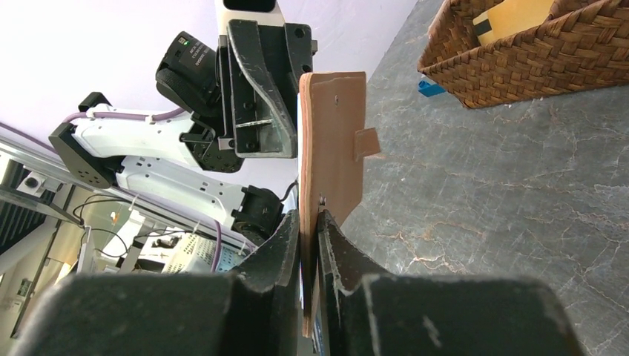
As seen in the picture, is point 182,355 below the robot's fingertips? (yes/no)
yes
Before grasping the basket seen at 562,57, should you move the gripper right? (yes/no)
yes
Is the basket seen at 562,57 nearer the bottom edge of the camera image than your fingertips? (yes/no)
no
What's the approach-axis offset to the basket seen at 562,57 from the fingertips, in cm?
approx. 12.9 cm
